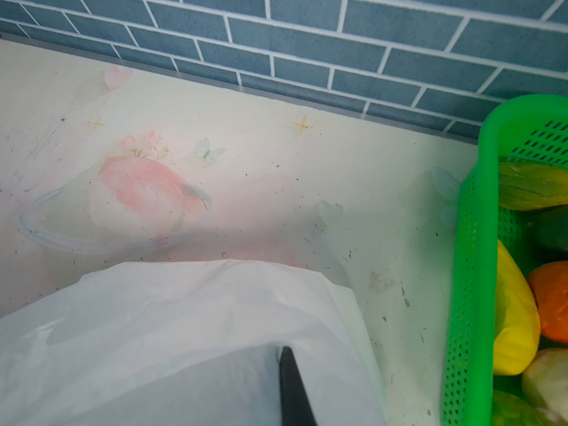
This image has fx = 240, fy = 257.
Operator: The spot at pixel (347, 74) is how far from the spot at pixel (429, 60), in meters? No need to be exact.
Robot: about 0.10 meters
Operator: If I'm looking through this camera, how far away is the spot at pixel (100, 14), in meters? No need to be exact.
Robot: about 0.38 meters
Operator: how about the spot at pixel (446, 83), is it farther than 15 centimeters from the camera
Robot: yes
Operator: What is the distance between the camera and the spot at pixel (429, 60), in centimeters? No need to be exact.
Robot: about 30 centimeters
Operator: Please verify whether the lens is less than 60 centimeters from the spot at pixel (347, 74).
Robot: yes
